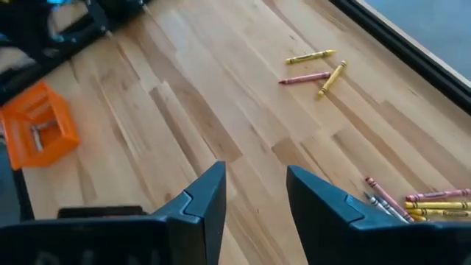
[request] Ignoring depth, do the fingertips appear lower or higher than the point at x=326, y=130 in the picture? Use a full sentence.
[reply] The fingertips are lower in the picture.
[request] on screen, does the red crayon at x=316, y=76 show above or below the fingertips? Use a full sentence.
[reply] The red crayon at x=316, y=76 appears above the fingertips in the photo.
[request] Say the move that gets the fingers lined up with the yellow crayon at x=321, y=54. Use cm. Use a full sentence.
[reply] The in-plane displacement between the gripper axis and the yellow crayon at x=321, y=54 amounts to 14.0 centimeters to the right and 3.6 centimeters up.
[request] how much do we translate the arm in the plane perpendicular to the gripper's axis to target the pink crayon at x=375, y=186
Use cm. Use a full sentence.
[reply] Aiming the tool tip at the pink crayon at x=375, y=186 without moving forward requires 19.5 centimeters to the right and 14.7 centimeters down.
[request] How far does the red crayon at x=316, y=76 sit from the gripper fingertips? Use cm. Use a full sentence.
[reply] The distance from the fingertips to the red crayon at x=316, y=76 is 36.8 centimeters.
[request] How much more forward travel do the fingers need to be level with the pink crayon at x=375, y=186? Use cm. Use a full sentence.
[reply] Counting only the direction the gripper points, the pink crayon at x=375, y=186 is ahead of the jaw tips by 21.4 centimeters.
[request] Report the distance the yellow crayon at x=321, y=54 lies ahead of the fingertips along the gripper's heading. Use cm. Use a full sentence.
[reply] In the pointing direction, the distance still to close between the jaws and the yellow crayon at x=321, y=54 is 37.1 centimeters.
